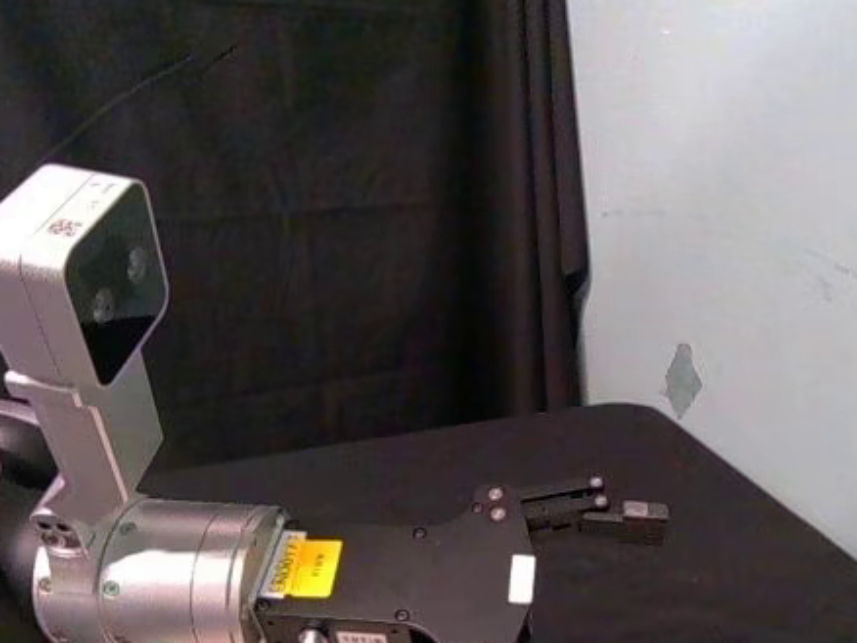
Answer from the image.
Side to side, the width of the yellow sticker at (304, 573) is about 20 mm.
The camera sees the yellow sticker at (304, 573) at a depth of 269 mm.
